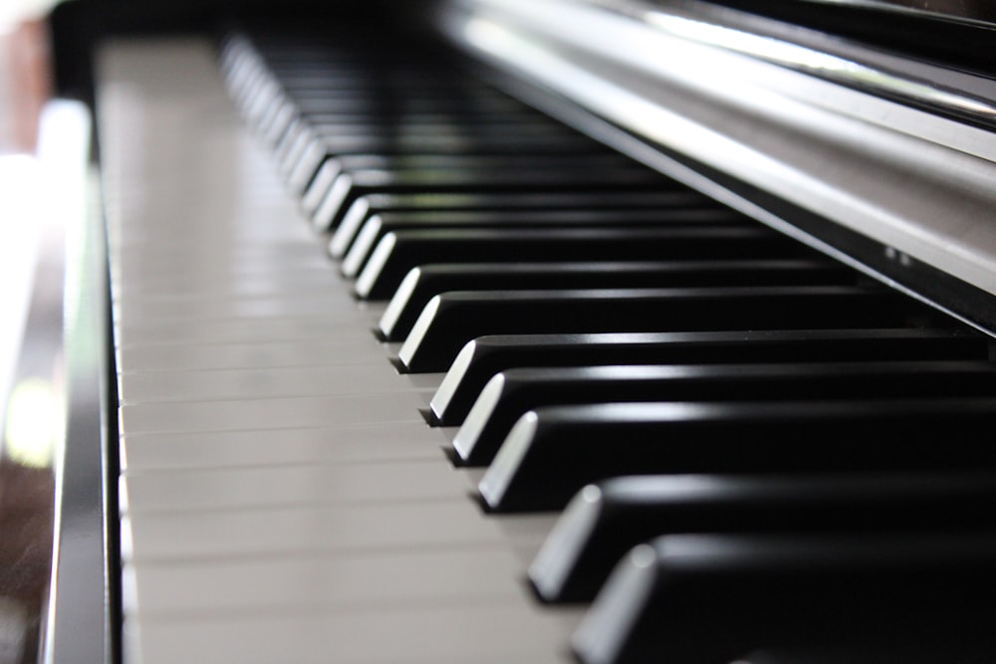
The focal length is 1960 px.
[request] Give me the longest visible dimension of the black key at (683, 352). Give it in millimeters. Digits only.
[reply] 90
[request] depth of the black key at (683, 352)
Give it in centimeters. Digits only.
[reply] 32.9
